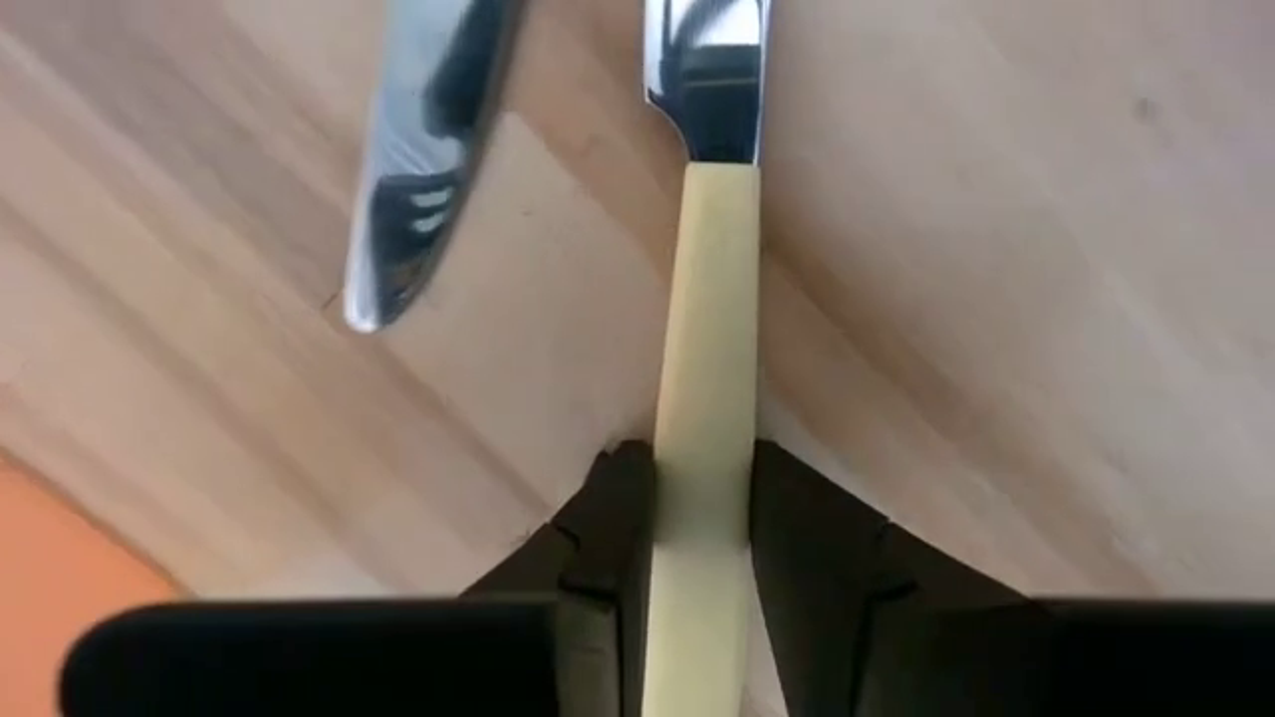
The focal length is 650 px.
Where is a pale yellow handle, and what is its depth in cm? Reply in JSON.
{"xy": [706, 417], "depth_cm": 9.3}
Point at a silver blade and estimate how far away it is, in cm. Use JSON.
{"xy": [445, 32], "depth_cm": 8.6}
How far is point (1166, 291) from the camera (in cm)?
9.4
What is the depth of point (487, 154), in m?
0.093
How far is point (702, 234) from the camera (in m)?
0.089
